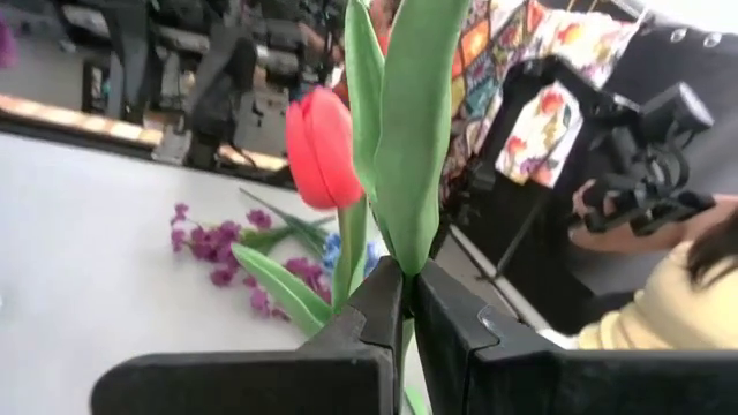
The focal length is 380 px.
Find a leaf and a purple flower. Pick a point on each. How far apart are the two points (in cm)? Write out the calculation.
Leaf: pixel (306, 307), depth ~ 16.6 cm
Purple flower: pixel (260, 219), depth ~ 64.6 cm
Offset in the image plane ~ 16.8 cm
Depth offset = 64.6 - 16.6 = 48.0 cm
Straight-line distance = sqrt(offset in the image plane**2 + depth offset**2) = sqrt(16.8**2 + 48.0**2) = 50.9 cm
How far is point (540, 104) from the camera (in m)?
2.601
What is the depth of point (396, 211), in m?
0.096
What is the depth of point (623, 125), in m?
0.613
